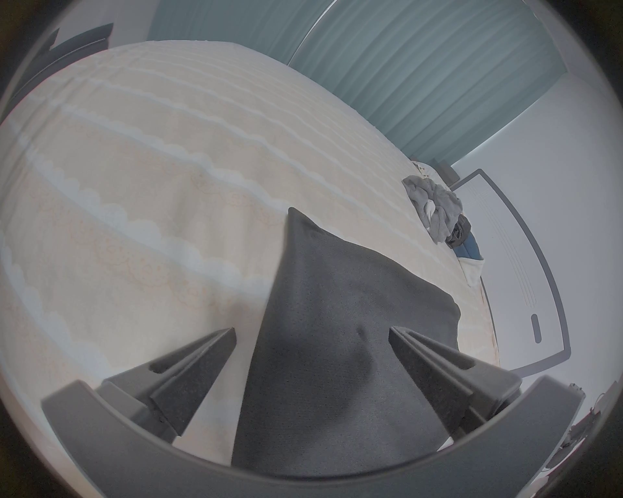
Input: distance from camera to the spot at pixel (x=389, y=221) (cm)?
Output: 26.4 centimetres.
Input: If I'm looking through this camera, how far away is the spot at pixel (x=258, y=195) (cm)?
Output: The depth is 13.6 centimetres.
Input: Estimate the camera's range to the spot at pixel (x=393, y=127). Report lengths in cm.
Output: Roughly 116.1 centimetres from the viewpoint.
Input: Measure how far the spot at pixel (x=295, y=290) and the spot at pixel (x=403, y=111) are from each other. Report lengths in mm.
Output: Around 1666 millimetres, point to point.
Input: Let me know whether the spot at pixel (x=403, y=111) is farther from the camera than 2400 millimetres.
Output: nope
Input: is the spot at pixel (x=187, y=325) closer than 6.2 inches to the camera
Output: yep
